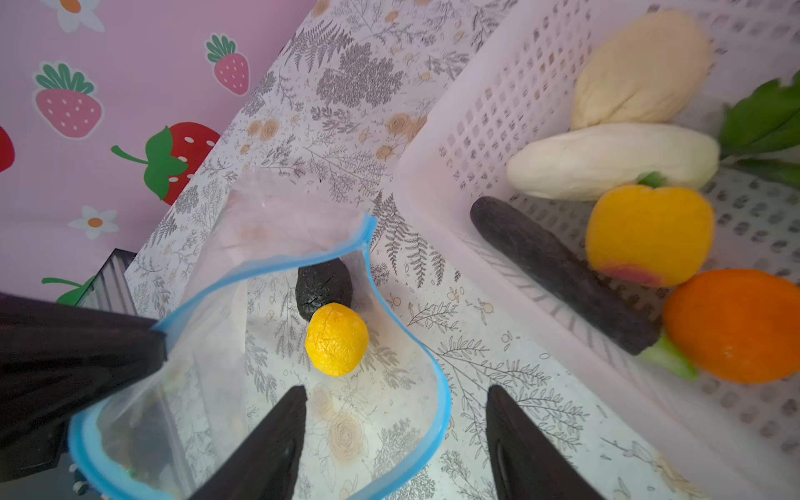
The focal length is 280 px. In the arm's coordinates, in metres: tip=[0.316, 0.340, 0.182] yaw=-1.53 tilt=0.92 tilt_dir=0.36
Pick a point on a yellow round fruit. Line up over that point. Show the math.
Yellow round fruit: pixel (336, 338)
Where the gripper would land: (469, 379)
Offset right in the picture ≈ -0.091 m
Offset up in the picture ≈ 0.030 m
Picture right, in the arm's axes = (cos(yaw), sin(yaw)) = (cos(-1.53), sin(-1.53)) = (0.041, -0.999)
Picture up, in the arm's axes = (-sin(yaw), cos(yaw)) = (0.999, 0.041)
Move = offset right · picture right + offset up · picture up = -0.091 · (0.041, -0.999) + 0.030 · (0.999, 0.041) = (0.026, 0.092) m
Target = tip + move = (0.316, 0.340) + (0.026, 0.092) = (0.342, 0.432) m
Distance to move = √(0.026² + 0.092²) = 0.096 m
Already lined up (within 0.02 m)? 0.096 ≥ 0.02, so no
